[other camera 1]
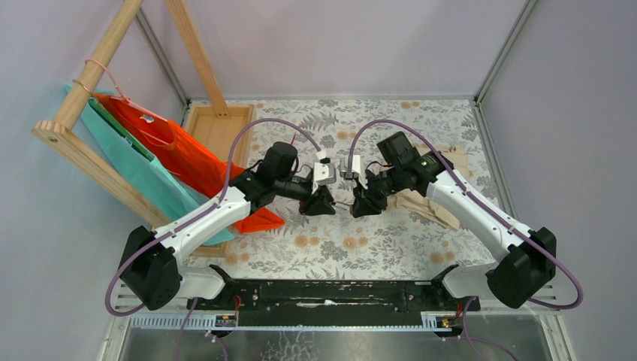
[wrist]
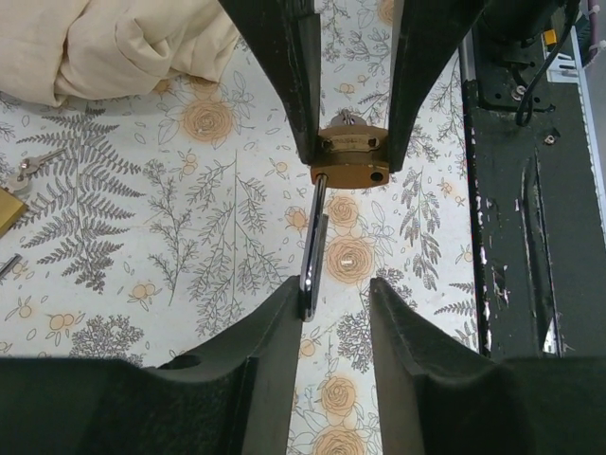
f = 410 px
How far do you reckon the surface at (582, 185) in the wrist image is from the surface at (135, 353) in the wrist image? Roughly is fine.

About 16 in.

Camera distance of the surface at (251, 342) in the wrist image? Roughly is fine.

About 3 in.

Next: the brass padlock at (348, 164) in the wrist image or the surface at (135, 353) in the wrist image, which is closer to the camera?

The brass padlock at (348, 164) in the wrist image.

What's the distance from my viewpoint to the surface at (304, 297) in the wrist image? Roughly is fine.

About 5 in.

